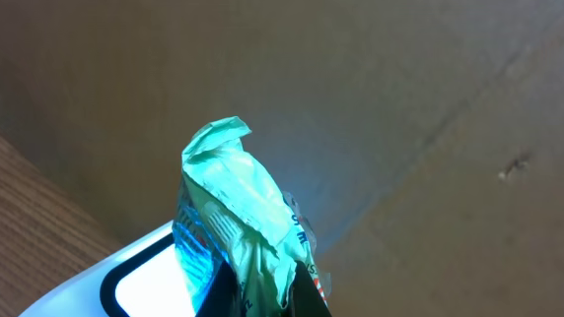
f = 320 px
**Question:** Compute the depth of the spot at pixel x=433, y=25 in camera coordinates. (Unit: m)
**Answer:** 0.18 metres

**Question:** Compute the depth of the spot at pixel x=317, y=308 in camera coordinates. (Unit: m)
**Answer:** 0.06 metres

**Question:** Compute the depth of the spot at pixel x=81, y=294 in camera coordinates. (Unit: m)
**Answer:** 0.13 metres

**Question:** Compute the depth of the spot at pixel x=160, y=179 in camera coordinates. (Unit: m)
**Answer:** 0.25 metres

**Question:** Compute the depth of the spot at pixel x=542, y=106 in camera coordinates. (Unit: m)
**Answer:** 0.17 metres

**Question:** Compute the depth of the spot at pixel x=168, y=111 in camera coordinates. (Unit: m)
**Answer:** 0.24 metres

